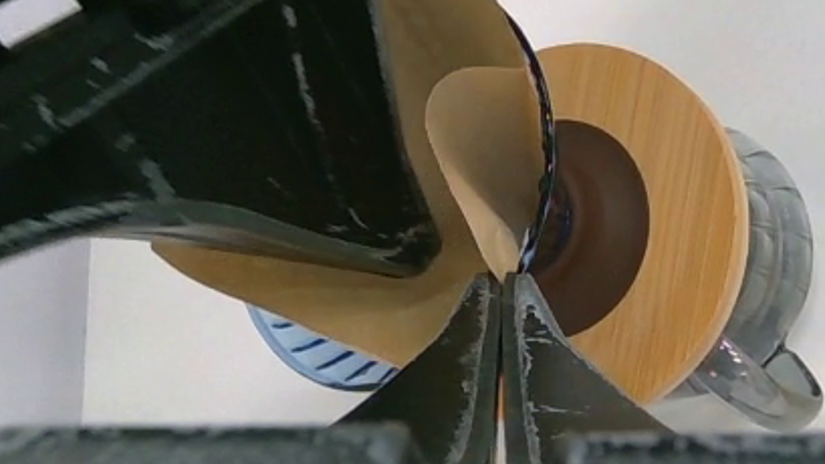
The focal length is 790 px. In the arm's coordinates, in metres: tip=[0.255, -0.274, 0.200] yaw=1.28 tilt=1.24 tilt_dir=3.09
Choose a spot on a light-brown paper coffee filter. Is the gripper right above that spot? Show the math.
Light-brown paper coffee filter: at (466, 122)
Going straight down, the gripper lands at: (686, 332)
Gap right in the image ≈ -0.011 m
Gap up in the image ≈ 0.037 m
Image right, in the arm's axes = (cos(yaw), sin(yaw)) = (cos(1.28), sin(1.28)) = (0.287, 0.958)
Image up, in the arm's axes = (-sin(yaw), cos(yaw)) = (-0.958, 0.287)
Move = gap right × image right + gap up × image up = -0.011 × (0.287, 0.958) + 0.037 × (-0.958, 0.287) = (-0.039, 0.000) m
New position = tip + move = (0.255, -0.274) + (-0.039, 0.000) = (0.216, -0.274) m
Length of the move = √((-0.039)² + 0.000²) = 0.039 m
Lined up (within 0.02 m)? 0.039 ≥ 0.02, so no
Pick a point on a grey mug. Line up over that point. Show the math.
Grey mug: at (773, 283)
Going straight down, the gripper lands at: (686, 332)
Gap right in the image ≈ 0.004 m
Gap up in the image ≈ 0.022 m
Image right, in the arm's axes = (cos(yaw), sin(yaw)) = (cos(1.28), sin(1.28)) = (0.287, 0.958)
Image up, in the arm's axes = (-sin(yaw), cos(yaw)) = (-0.958, 0.287)
Move = gap right × image right + gap up × image up = 0.004 × (0.287, 0.958) + 0.022 × (-0.958, 0.287) = (-0.020, 0.010) m
New position = tip + move = (0.255, -0.274) + (-0.020, 0.010) = (0.235, -0.264) m
Length of the move = √((-0.020)² + 0.010²) = 0.022 m
Lined up already (within 0.02 m)? 0.022 ≥ 0.02, so no
